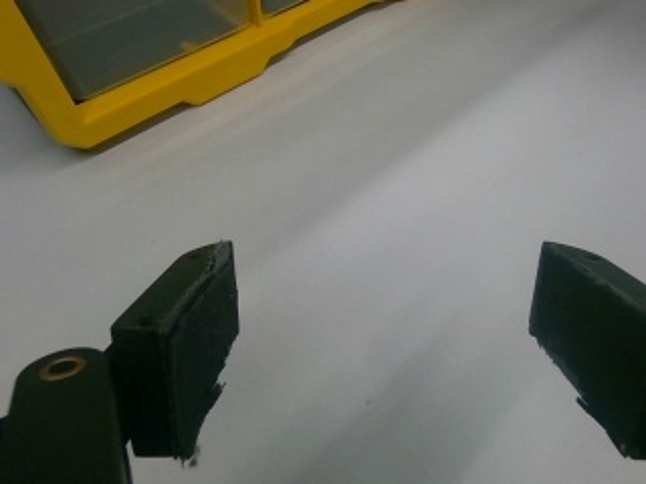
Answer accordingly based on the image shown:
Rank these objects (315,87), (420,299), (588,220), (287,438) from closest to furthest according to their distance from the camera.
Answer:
1. (287,438)
2. (420,299)
3. (588,220)
4. (315,87)

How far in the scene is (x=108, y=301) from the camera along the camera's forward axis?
20.2 centimetres

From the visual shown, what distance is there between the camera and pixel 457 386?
0.574 feet

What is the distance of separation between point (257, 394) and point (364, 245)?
85mm

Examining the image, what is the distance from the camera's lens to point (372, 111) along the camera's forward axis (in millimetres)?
270

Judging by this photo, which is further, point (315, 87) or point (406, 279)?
point (315, 87)

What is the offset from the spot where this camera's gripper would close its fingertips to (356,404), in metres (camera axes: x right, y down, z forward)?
(-0.003, 0.057, 0.060)

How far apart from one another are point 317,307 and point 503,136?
15.5cm

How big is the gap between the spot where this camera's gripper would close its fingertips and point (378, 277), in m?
0.09

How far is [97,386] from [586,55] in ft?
1.17

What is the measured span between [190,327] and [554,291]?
2.91 inches

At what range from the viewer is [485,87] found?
281 mm

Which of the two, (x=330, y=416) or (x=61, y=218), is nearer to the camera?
(x=330, y=416)

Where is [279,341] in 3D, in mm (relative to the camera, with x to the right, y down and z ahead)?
(-18, 43, 188)

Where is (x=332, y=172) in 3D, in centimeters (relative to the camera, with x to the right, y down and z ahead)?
(0.5, -3.8, 24.2)

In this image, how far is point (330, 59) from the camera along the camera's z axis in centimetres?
30.1

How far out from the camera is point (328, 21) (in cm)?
31.0

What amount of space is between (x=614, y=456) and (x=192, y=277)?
0.17 m

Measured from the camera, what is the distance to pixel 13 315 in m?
0.20

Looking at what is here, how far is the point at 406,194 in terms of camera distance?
0.23 metres

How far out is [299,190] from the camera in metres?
0.23

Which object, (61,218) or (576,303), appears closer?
(576,303)

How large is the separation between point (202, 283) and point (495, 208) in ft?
0.60

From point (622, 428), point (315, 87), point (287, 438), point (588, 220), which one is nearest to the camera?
point (622, 428)

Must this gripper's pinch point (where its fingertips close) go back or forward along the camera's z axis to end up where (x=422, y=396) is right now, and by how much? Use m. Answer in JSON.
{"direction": "forward", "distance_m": 0.060}

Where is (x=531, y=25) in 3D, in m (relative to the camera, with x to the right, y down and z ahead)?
(0.160, -0.166, 0.324)

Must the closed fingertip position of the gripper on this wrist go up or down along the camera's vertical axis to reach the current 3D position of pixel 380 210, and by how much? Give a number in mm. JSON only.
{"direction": "up", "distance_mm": 24}
